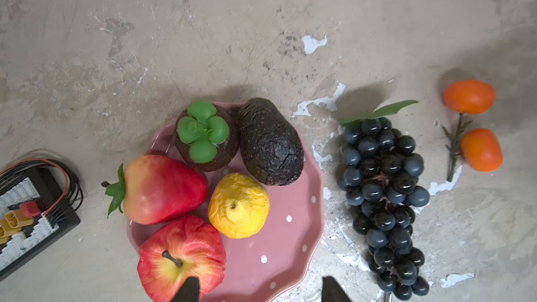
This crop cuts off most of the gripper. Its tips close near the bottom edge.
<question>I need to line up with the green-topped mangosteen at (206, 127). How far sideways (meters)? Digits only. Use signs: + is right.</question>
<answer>-0.044</answer>
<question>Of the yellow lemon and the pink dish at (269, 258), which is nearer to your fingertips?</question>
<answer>yellow lemon</answer>
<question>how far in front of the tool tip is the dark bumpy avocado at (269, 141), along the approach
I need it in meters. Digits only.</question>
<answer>0.128</answer>
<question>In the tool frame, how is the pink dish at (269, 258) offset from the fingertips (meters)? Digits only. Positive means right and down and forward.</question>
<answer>[0.011, 0.121, 0.121]</answer>
